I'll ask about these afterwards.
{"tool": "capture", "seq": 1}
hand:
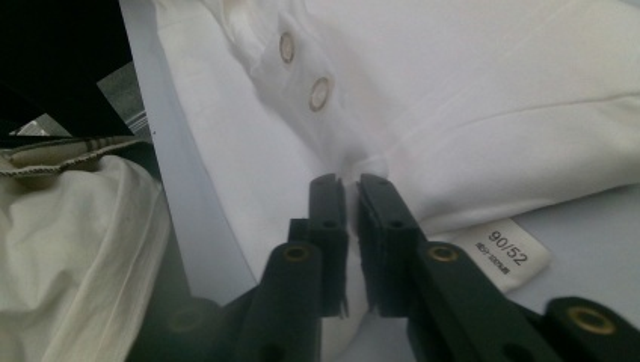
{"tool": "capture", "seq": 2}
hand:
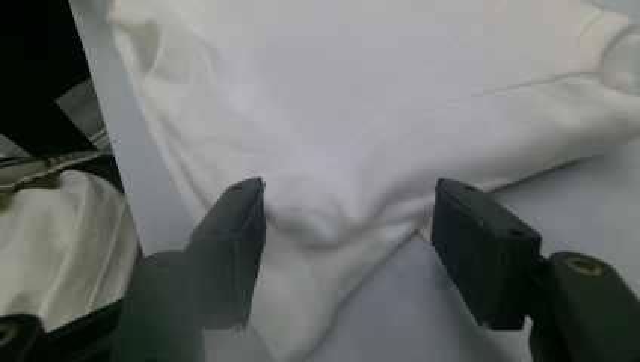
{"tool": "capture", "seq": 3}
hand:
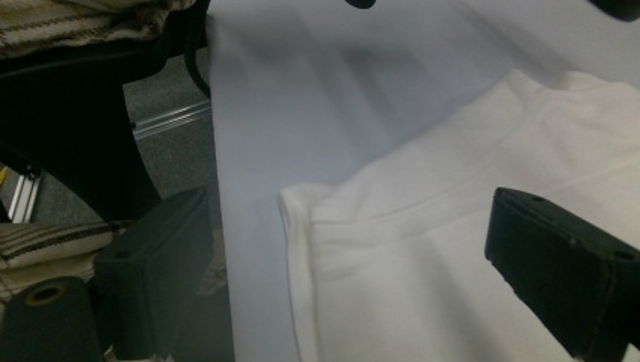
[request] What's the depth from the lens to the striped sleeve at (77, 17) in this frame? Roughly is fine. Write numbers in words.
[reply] eight inches
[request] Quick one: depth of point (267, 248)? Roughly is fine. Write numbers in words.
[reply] six inches
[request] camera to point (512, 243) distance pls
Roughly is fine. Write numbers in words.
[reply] three inches
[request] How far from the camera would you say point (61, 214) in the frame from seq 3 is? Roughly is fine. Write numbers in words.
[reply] forty-two inches
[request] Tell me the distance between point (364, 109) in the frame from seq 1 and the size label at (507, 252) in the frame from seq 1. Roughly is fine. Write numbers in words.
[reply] three inches
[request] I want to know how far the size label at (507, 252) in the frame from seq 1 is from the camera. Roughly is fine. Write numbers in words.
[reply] four inches
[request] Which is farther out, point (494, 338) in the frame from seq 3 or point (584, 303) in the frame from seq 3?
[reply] point (494, 338) in the frame from seq 3
